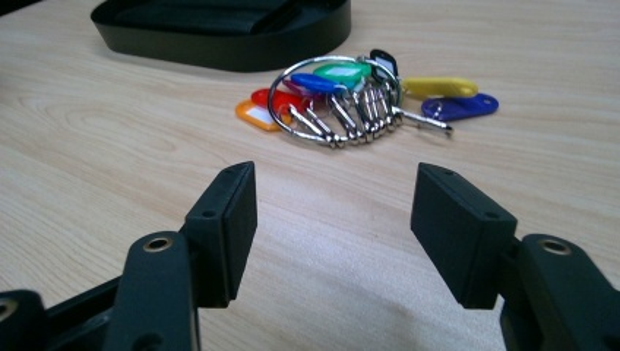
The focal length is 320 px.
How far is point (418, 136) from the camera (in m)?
0.186
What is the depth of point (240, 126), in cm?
21.3
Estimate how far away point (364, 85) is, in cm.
20.9
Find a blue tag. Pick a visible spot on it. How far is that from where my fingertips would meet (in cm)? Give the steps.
Where the fingertips would meet: pixel (334, 193), depth ≈ 11.2 cm
Blue tag: pixel (445, 108), depth ≈ 19.1 cm
Forward = object depth - fingertip depth = 19.1 - 11.2 = 7.9 cm
Right of the fingertips ≈ 7.3 cm
Down from the fingertips ≈ -4.6 cm
Total distance = sqrt(forward^2 + right^2 + down^2) = sqrt(7.9^2 + 7.3^2 + (-4.6)^2) = 11.7 cm
